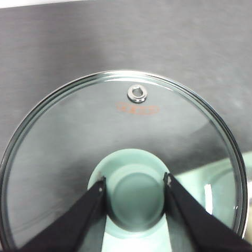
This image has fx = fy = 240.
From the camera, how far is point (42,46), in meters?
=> Looks like 0.435 m.
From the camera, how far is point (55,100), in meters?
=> Looks like 0.155 m.
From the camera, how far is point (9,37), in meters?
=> Looks like 0.429 m.
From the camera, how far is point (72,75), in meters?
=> Looks like 0.430 m.
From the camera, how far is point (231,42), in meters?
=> Looks like 0.512 m.
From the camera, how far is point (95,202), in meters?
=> Looks like 0.094 m.
